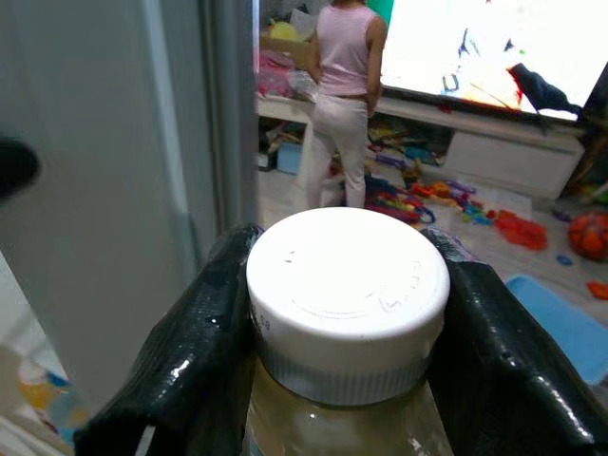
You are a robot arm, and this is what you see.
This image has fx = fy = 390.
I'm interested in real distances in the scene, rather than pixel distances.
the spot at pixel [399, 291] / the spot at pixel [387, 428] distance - 2.7 centimetres
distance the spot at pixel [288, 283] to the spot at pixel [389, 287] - 1.7 centimetres
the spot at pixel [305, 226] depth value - 7.7 centimetres
